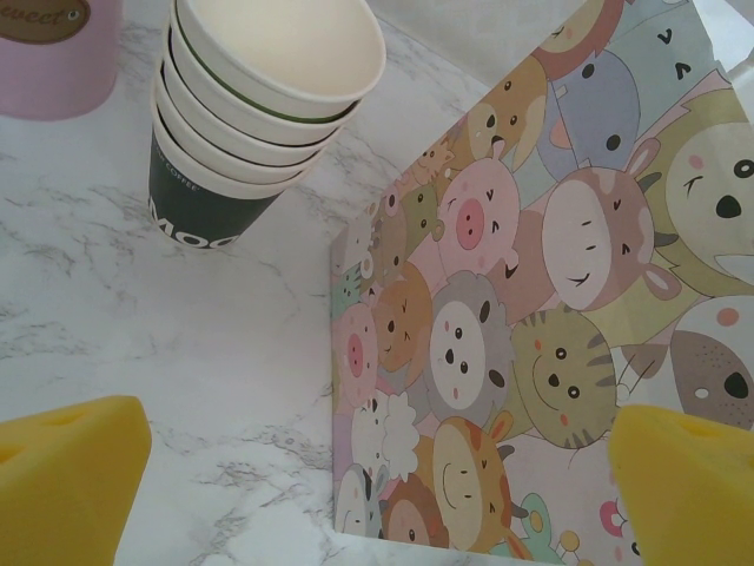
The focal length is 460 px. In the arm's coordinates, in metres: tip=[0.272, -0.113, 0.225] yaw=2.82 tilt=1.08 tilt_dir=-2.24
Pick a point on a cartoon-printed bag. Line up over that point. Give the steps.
Cartoon-printed bag: pixel (550, 276)
Spot straight below the gripper: (174, 473)
Offset right in the picture: about 0.091 m
Offset up in the picture: about 0.068 m
Picture right, in the arm's axes = (cos(yaw), sin(yaw)) = (cos(2.82), sin(2.82)) = (-0.949, 0.316)
Picture up, in the arm's axes = (-sin(yaw), cos(yaw)) = (-0.316, -0.949)
Move = offset right * picture right + offset up * picture up = 0.091 * (-0.949, 0.316) + 0.068 * (-0.316, -0.949) = (-0.108, -0.036) m
Target = tip + move = (0.272, -0.113) + (-0.108, -0.036) = (0.164, -0.149) m
Distance to move = sqrt((-0.108)^2 + (-0.036)^2) = 0.114 m
Lined up to begin with (within 0.02 m)? 0.114 >= 0.02, so no
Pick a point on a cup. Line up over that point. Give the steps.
Cup: pixel (59, 44)
Spot straight below the gripper: (174, 473)
Offset right in the picture: about -0.114 m
Offset up in the picture: about 0.206 m
Picture right, in the arm's axes = (cos(yaw), sin(yaw)) = (cos(2.82), sin(2.82)) = (-0.949, 0.316)
Picture up, in the arm's axes = (-sin(yaw), cos(yaw)) = (-0.316, -0.949)
Move = offset right * picture right + offset up * picture up = -0.114 * (-0.949, 0.316) + 0.206 * (-0.316, -0.949) = (0.043, -0.232) m
Target = tip + move = (0.272, -0.113) + (0.043, -0.232) = (0.315, -0.345) m
Distance to move = sqrt(0.043^2 + (-0.232)^2) = 0.236 m
Lined up to begin with (within 0.02 m)? 0.236 >= 0.02, so no
